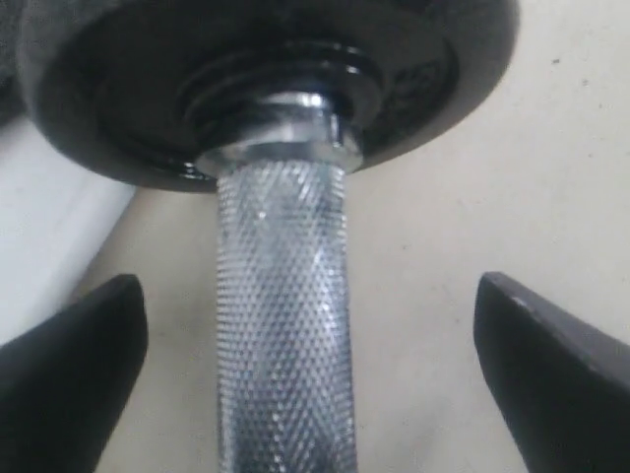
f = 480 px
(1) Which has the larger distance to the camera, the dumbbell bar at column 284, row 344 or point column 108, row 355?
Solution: Point column 108, row 355
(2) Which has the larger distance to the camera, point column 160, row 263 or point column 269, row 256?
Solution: Point column 160, row 263
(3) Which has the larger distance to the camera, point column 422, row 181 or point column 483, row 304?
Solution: Point column 422, row 181
